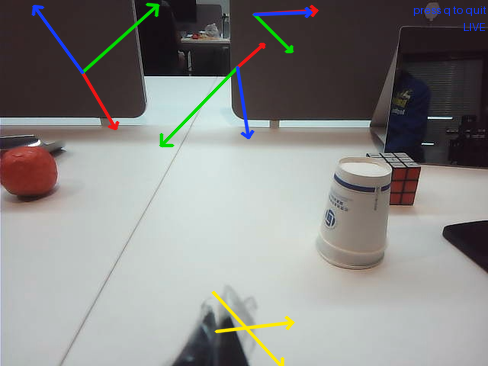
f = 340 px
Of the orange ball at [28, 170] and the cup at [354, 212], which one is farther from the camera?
The orange ball is more distant.
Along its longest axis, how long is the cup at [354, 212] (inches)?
Probably 4.7in.
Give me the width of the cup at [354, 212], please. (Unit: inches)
That'd be about 2.4in.
